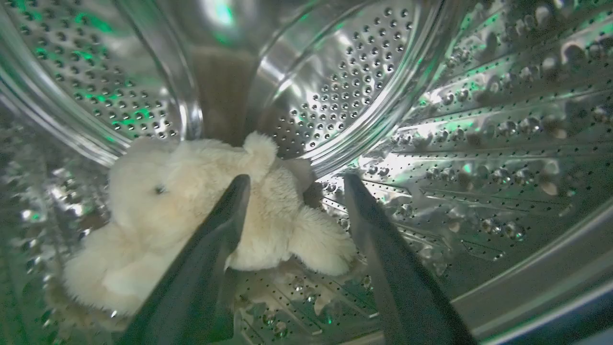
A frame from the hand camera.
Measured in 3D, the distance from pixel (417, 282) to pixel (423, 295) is 0.003 metres.
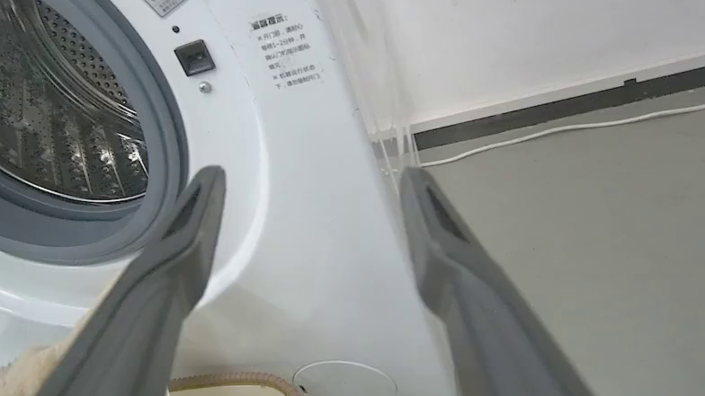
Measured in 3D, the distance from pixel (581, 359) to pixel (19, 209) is 0.667 metres.
